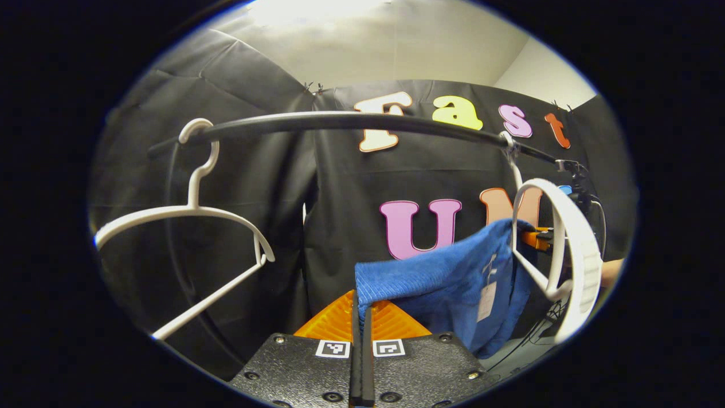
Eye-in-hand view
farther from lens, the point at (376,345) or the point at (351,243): The point at (351,243).
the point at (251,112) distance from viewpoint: 44 cm.
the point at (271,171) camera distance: 54 cm.
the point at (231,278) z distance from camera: 36 cm.
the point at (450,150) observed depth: 62 cm.
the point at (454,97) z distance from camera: 63 cm.
